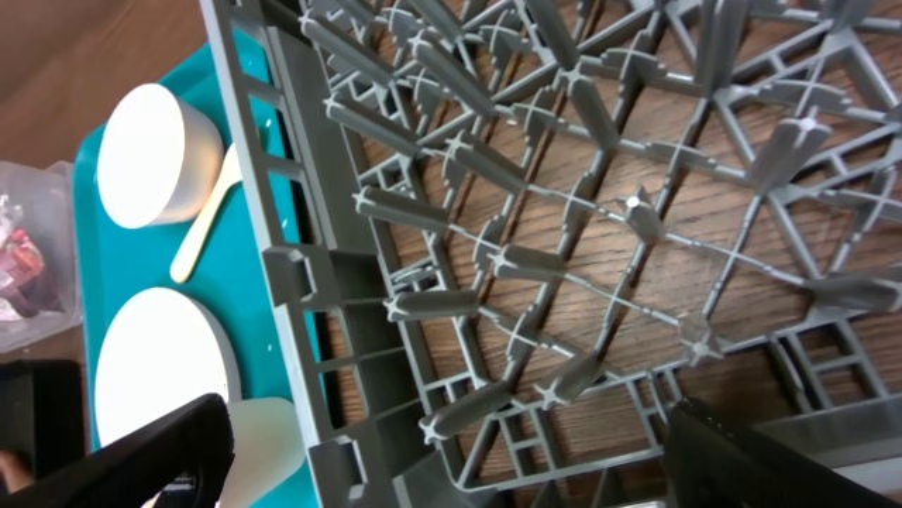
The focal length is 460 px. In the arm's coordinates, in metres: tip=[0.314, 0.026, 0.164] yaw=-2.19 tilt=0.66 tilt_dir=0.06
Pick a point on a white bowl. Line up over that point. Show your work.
White bowl: at (161, 146)
Going straight down, the gripper lands at: (585, 337)
Gap right in the image ~ -0.319 m
Gap up in the image ~ 0.136 m
Image right, in the arm's axes = (cos(yaw), sin(yaw)) = (cos(-2.19), sin(-2.19)) = (-0.580, -0.814)
Image up, in the arm's axes = (-sin(yaw), cos(yaw)) = (0.814, -0.580)
Move = gap right * image right + gap up * image up = -0.319 * (-0.580, -0.814) + 0.136 * (0.814, -0.580) = (0.296, 0.181) m
New position = tip + move = (0.314, 0.026) + (0.296, 0.181) = (0.610, 0.207) m
Length of the move = sqrt(0.296**2 + 0.181**2) = 0.347 m
Lined up to begin with (within 0.02 m)? 0.347 >= 0.02, so no
